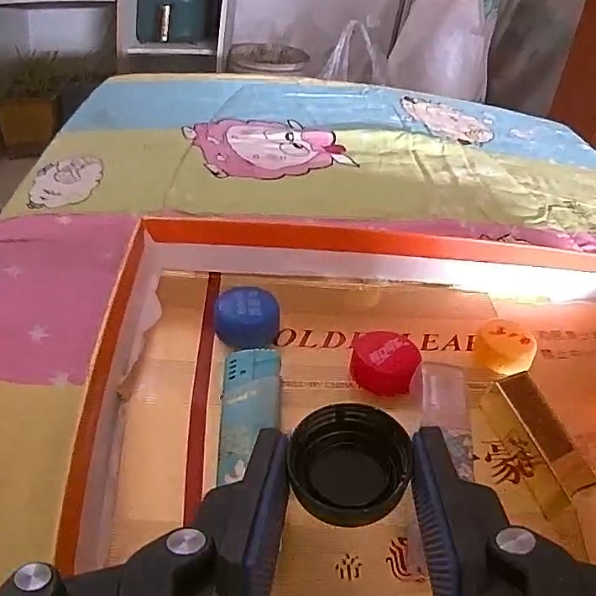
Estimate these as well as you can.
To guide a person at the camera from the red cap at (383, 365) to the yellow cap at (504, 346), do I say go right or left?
Right
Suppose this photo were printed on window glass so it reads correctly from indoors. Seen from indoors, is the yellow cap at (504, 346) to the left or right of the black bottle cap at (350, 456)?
Right
